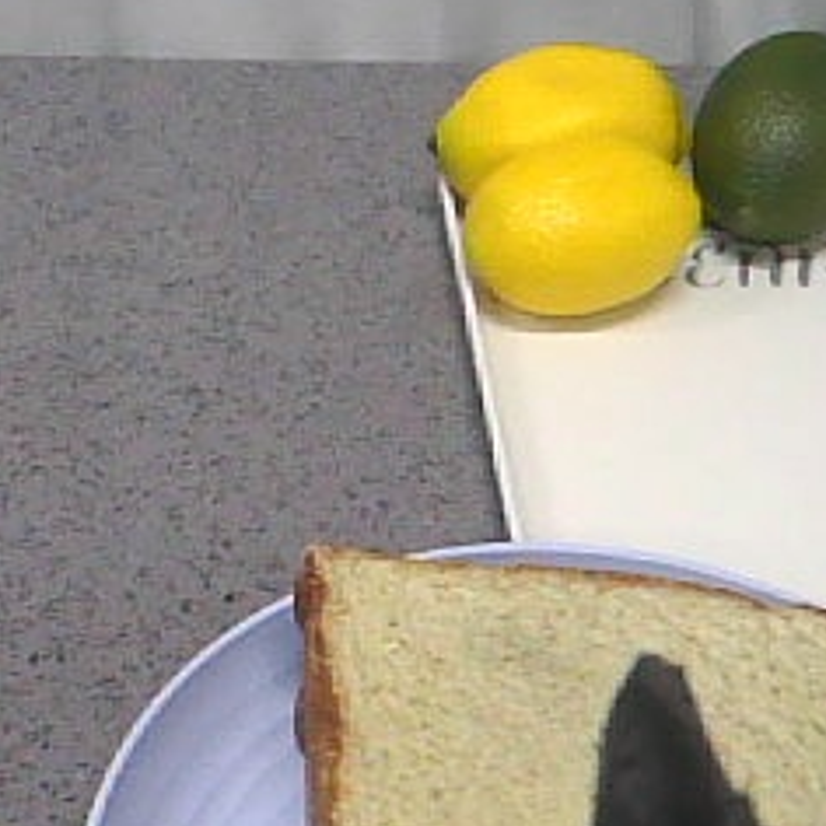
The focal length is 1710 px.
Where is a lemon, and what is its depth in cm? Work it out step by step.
Location: (582, 218)
Opposite edges: (463, 227), (698, 227)
Size in the image = 698 - 463 = 235 px
Real size ≈ 7.7 cm
Depth = focal length * real size / size in the image = 1710 * 7.7 / 235 = 56.0 cm
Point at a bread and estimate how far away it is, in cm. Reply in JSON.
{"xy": [460, 687], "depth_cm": 36.3}
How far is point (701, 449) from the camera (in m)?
0.527
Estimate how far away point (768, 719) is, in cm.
37.0
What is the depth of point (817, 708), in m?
0.375
